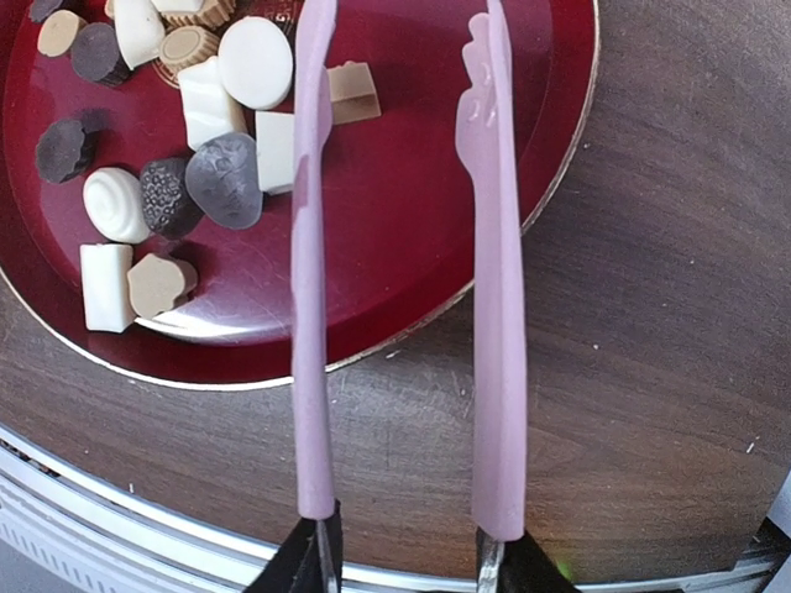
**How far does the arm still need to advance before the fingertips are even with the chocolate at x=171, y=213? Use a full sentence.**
For the fingertips to be even with the chocolate at x=171, y=213, the arm must advance 3.0 inches.

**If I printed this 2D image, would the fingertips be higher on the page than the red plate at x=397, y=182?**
No.

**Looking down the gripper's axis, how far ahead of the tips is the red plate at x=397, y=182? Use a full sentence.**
In the gripper's forward direction, the gap from the tips to the red plate measures 3.8 inches.

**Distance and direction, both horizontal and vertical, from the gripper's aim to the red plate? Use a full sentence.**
Lining the jaws up with the red plate requires a translation of 0.1 inches left and 2.5 inches up.

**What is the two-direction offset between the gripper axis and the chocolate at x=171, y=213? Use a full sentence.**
The end effector points straight at the chocolate at x=171, y=213 after shifting 3.5 inches left and 2.3 inches up.

